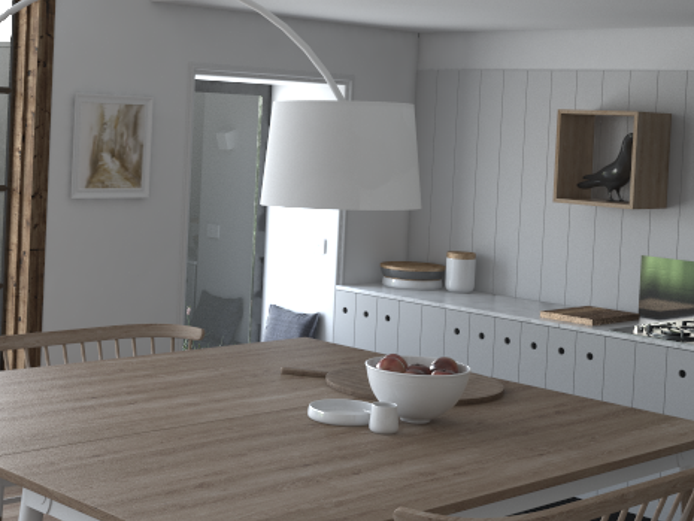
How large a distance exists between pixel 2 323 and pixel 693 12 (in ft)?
10.7

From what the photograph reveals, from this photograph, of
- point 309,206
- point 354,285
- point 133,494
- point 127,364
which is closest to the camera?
point 133,494

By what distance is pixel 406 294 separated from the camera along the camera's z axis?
6897 mm

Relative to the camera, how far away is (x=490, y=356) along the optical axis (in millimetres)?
6436

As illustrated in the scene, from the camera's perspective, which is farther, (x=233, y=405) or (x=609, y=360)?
(x=609, y=360)

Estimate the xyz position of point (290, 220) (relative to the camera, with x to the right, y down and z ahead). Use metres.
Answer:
(-0.32, -0.23, 7.37)

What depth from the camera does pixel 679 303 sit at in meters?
6.36

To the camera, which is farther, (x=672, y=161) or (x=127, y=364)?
(x=672, y=161)

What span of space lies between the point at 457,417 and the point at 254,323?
358 cm

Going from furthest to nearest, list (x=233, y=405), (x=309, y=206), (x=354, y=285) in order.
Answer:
(x=354, y=285) > (x=233, y=405) > (x=309, y=206)

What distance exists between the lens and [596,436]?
3918 mm

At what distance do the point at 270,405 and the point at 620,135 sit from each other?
3094mm

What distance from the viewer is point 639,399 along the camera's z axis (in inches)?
232

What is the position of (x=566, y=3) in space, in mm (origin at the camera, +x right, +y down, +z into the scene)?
(892, -1049, 5377)

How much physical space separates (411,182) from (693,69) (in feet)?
10.2

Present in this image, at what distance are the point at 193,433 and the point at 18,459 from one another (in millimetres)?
539

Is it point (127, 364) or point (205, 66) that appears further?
point (205, 66)

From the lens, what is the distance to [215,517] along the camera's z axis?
2.93 m

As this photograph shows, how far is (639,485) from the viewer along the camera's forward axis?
318cm

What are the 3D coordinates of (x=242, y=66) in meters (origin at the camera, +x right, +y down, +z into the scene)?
(-0.52, -0.96, 6.48)

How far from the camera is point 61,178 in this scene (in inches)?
228

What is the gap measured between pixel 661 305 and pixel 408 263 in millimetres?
1480

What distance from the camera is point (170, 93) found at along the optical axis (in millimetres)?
6179
